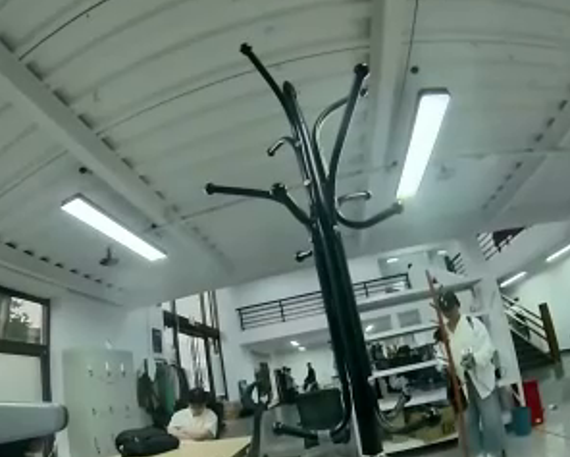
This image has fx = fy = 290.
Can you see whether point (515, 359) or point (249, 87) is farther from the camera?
Point (515, 359)
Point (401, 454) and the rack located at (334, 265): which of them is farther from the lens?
Point (401, 454)
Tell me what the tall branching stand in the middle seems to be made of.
Dark, glossy metal
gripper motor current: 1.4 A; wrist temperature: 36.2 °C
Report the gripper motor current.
1.4 A
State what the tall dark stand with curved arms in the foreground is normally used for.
It is normally used for hanging coats, hats and bags.
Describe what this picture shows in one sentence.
A tilted indoor view of a dark coat stand under a white ceiling with bright lights, with people, shelves and lockers in the background.
